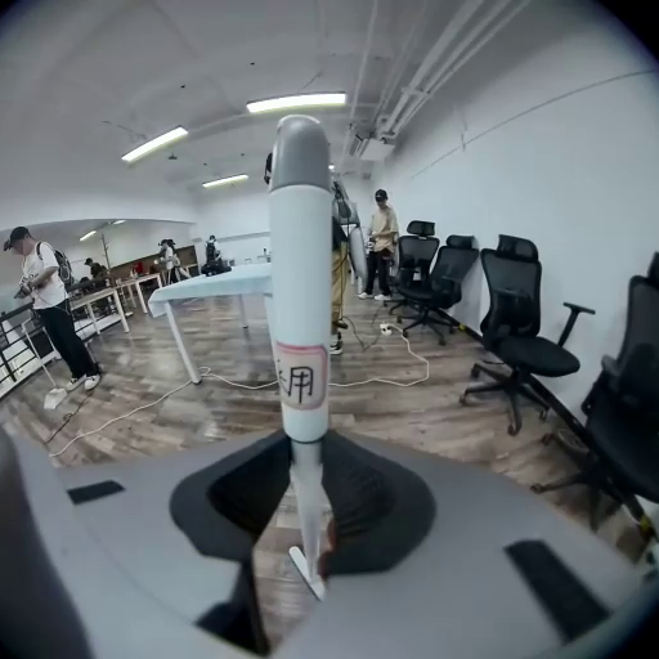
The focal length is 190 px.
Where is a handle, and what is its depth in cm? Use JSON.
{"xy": [297, 321], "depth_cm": 8.0}
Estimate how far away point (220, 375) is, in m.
1.463
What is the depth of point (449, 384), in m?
1.193
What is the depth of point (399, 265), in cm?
215.7
